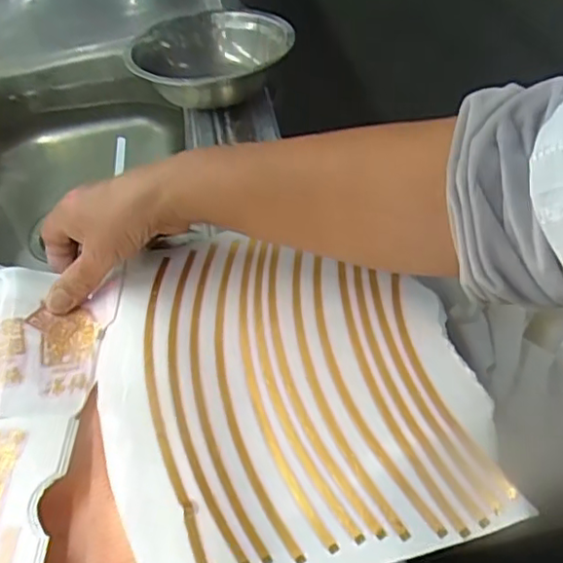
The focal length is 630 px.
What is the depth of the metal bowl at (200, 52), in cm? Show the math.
Opposite edges: (126, 52), (289, 52)
Physical size ≈ 17.1 cm
Size in pixels = 289 - 126 = 163 px
Depth = focal length · physical size / size in pixels = 630 · 17.1 / 163 = 66.1 cm
